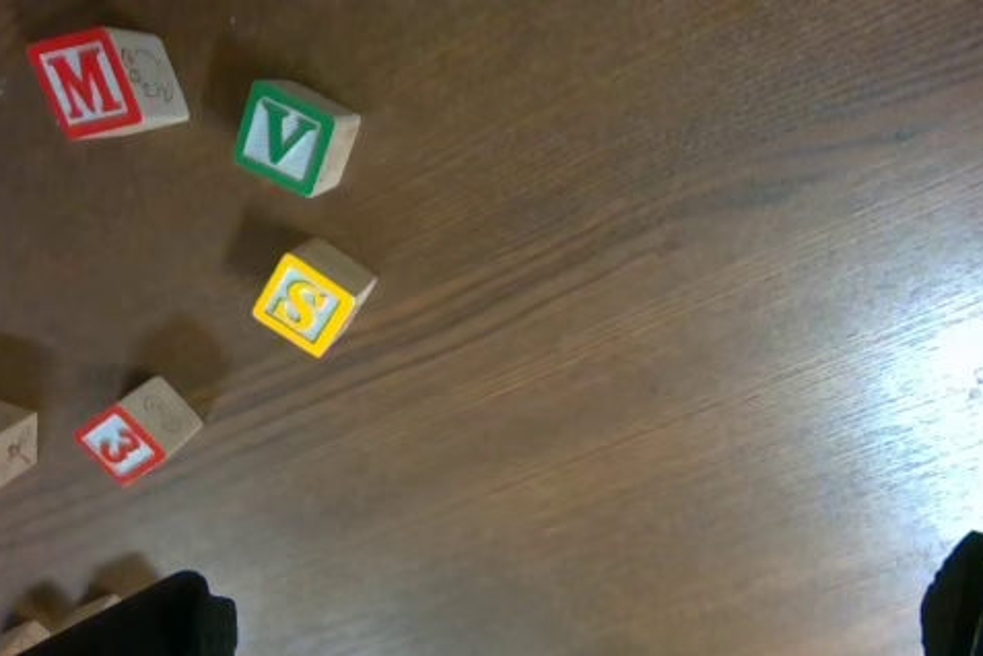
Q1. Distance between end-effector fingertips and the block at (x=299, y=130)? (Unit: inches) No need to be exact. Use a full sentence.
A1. The block at (x=299, y=130) sits 8 inches from the gripper's fingertips.

